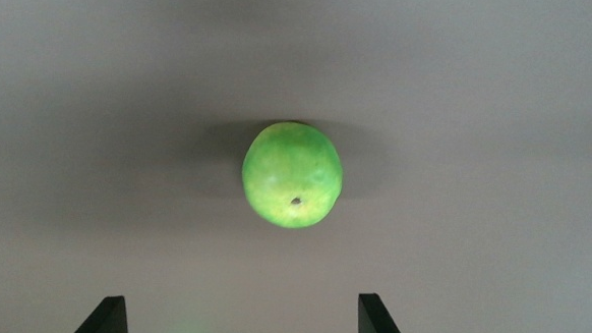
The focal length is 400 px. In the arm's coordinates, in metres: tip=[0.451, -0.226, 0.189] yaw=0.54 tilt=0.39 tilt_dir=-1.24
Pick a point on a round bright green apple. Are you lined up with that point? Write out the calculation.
Round bright green apple: pixel (292, 172)
Where the gripper would land: (269, 139)
Gap right in the picture ≈ 0.019 m
Gap up in the picture ≈ -0.015 m
Picture right, in the arm's axes = (cos(yaw), sin(yaw)) = (cos(0.54), sin(0.54)) = (0.858, 0.514)
Picture up, in the arm's axes = (-sin(yaw), cos(yaw)) = (-0.514, 0.858)
Move = gap right × picture right + gap up × picture up = 0.019 × (0.858, 0.514) + (-0.015) × (-0.514, 0.858) = (0.024, -0.003) m
New position = tip + move = (0.451, -0.226) + (0.024, -0.003) = (0.475, -0.229) m
Length of the move = √(0.024² + (-0.003)²) = 0.024 m
Lined up (within 0.02 m)? 0.024 ≥ 0.02, so no
